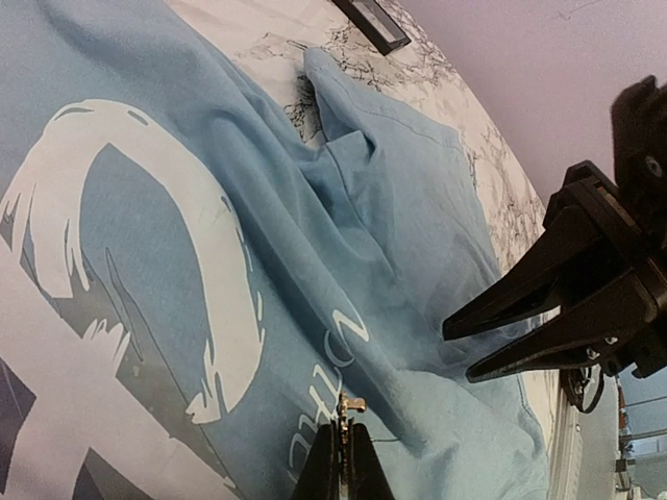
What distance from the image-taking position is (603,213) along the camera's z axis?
0.124 metres

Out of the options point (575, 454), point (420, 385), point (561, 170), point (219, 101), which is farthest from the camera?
point (561, 170)

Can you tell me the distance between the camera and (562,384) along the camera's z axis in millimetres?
301

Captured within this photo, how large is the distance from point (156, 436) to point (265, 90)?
14.4 cm

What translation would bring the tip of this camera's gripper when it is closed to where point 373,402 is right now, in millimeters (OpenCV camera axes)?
(12, 2, 32)

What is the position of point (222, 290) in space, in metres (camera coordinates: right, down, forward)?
(-0.036, 0.010, 0.104)

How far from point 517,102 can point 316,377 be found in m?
0.486

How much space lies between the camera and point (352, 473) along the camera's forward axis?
6.7 centimetres

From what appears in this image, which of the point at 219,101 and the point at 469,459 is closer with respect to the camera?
the point at 219,101

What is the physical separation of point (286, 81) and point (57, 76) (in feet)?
0.353

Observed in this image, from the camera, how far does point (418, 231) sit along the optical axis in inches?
7.18

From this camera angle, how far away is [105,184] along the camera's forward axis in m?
0.087

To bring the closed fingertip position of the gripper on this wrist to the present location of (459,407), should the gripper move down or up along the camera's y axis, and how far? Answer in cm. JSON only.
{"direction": "down", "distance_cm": 2.0}

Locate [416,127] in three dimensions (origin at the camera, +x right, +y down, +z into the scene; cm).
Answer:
(5.3, -8.9, 22.8)

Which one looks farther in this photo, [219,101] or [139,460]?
[219,101]

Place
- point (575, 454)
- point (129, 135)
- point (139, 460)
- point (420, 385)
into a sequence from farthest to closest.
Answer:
point (575, 454) → point (420, 385) → point (129, 135) → point (139, 460)

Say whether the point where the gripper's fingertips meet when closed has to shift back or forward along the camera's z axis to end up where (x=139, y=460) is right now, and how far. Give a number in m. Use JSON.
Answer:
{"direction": "back", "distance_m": 0.023}

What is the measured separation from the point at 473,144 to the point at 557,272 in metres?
0.228

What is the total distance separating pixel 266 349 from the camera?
107 mm

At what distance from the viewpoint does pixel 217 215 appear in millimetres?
111

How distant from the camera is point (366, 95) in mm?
200

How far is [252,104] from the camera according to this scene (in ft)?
0.445

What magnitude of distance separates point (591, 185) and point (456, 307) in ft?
0.310

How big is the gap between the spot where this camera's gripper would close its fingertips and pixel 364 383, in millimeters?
33

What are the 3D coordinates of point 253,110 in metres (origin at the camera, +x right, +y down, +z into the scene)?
(-0.033, -0.057, 0.126)

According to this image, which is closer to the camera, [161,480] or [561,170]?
[161,480]
